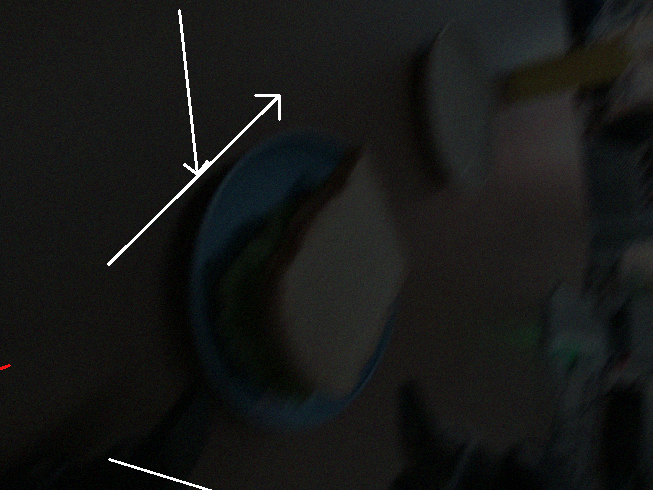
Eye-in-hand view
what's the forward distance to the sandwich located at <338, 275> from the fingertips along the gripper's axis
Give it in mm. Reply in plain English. 78 millimeters ahead.
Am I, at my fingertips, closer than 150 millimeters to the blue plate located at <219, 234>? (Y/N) Y.
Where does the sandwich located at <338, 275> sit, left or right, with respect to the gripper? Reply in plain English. Right for the sandwich located at <338, 275>.
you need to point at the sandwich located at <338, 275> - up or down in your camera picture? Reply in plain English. Up, toward the sandwich located at <338, 275>.
